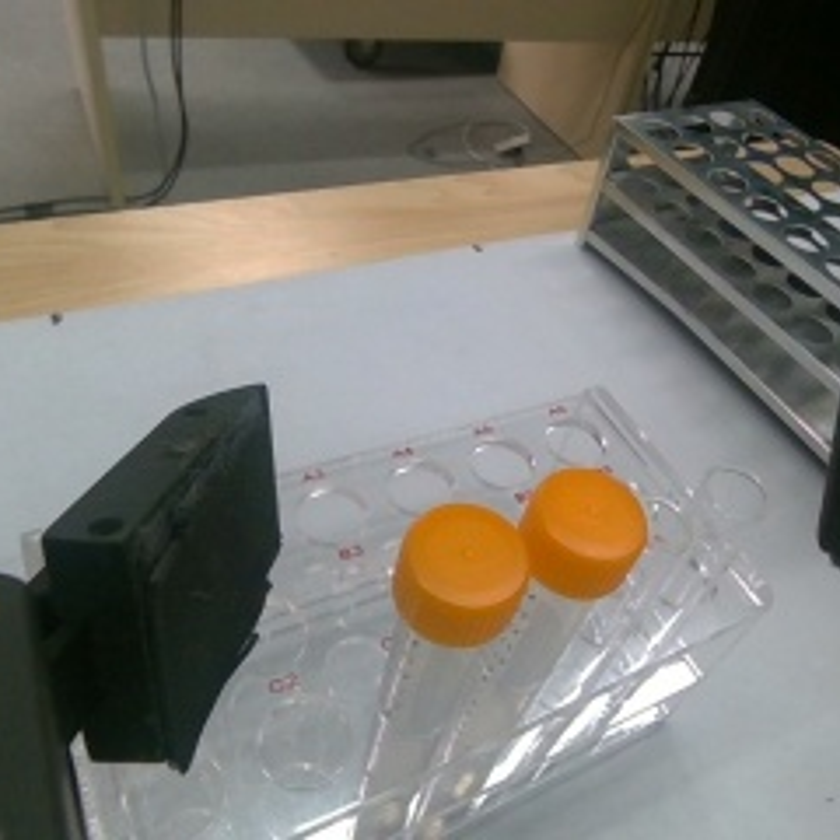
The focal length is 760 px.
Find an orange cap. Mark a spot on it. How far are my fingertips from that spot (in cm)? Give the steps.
Where the fingertips would meet: pixel (539, 433), depth ≈ 11.2 cm
Orange cap: pixel (460, 586), depth ≈ 11.4 cm
Forward = object depth - fingertip depth = 11.4 - 11.2 = 0.2 cm
Right of the fingertips ≈ -1.2 cm
Down from the fingertips ≈ 2.3 cm
Distance = sqrt(forward^2 + right^2 + down^2) = sqrt(0.2^2 + (-1.2)^2 + 2.3^2) = 2.6 cm
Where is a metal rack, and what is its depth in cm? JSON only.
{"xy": [789, 257], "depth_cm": 30.6}
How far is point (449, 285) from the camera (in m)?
0.37
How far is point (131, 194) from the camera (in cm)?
156.1
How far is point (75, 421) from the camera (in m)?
0.27
